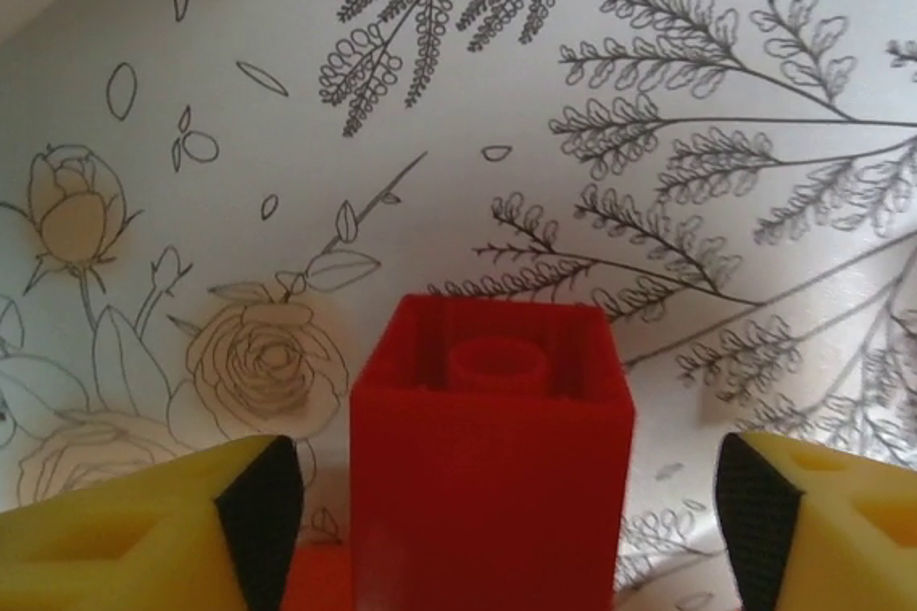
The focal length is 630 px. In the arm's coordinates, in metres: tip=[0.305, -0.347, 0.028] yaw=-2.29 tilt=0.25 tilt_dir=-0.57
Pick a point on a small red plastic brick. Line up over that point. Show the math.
Small red plastic brick: at (490, 440)
Spot straight below the gripper: (507, 462)
Gap right in the picture ≈ -0.001 m
Gap up in the picture ≈ 0.016 m
Picture right, in the arm's axes = (cos(yaw), sin(yaw)) = (cos(-2.29), sin(-2.29)) = (-0.659, -0.752)
Picture up, in the arm's axes = (-sin(yaw), cos(yaw)) = (0.752, -0.659)
Move = gap right × picture right + gap up × picture up = -0.001 × (-0.659, -0.752) + 0.016 × (0.752, -0.659) = (0.013, -0.010) m
Goal = tip + move = (0.305, -0.347) + (0.013, -0.010) = (0.318, -0.357) m
Distance to move = √(0.013² + (-0.010)²) = 0.016 m
Lined up before the move (within 0.02 m)? 0.016 < 0.02, so yes
